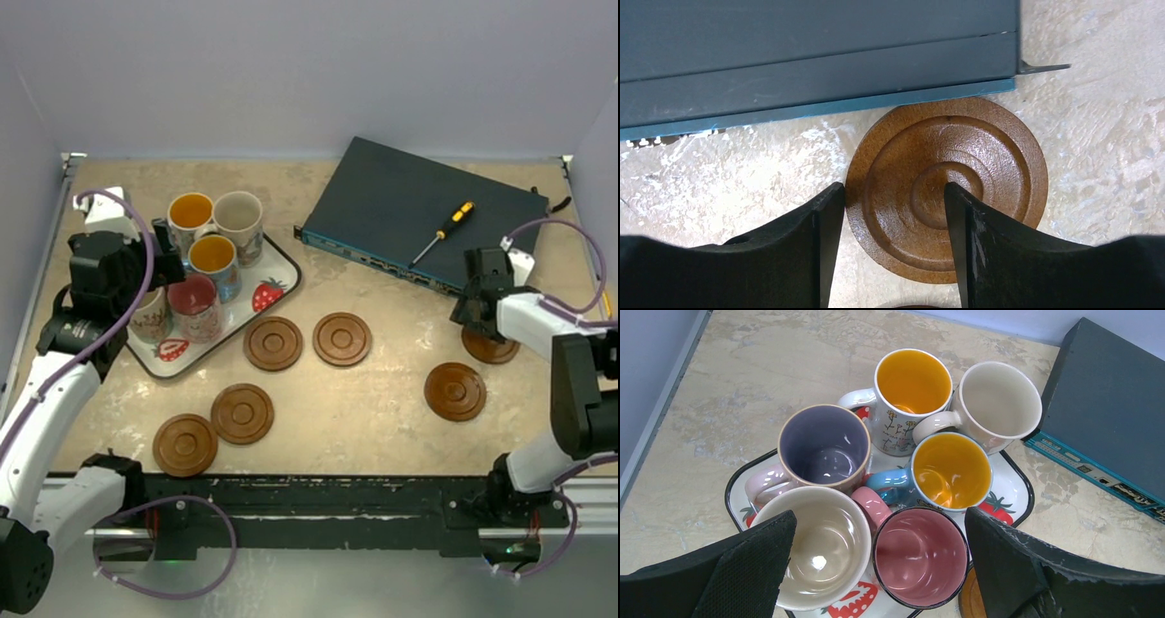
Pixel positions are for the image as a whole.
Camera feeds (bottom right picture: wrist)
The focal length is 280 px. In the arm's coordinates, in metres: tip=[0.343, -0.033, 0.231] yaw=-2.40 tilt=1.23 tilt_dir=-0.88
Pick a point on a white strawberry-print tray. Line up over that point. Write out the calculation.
White strawberry-print tray: pixel (1010, 478)
Going straight down, the gripper lands at: (869, 535)
Gap right in the picture ≈ 0.213 m
Gap up in the picture ≈ 0.106 m
Picture right, in the arm's axes = (cos(yaw), sin(yaw)) = (cos(-2.40), sin(-2.40)) = (-0.737, -0.675)
Picture up, in the arm's axes = (-sin(yaw), cos(yaw)) = (0.675, -0.737)
Move = gap right × picture right + gap up × picture up = 0.213 × (-0.737, -0.675) + 0.106 × (0.675, -0.737) = (-0.085, -0.222) m
Goal = tip + move = (0.343, -0.033) + (-0.085, -0.222) = (0.258, -0.255) m
Distance to move = √((-0.085)² + (-0.222)²) = 0.238 m
Lined up before the move (within 0.02 m)? 0.238 ≥ 0.02, so no
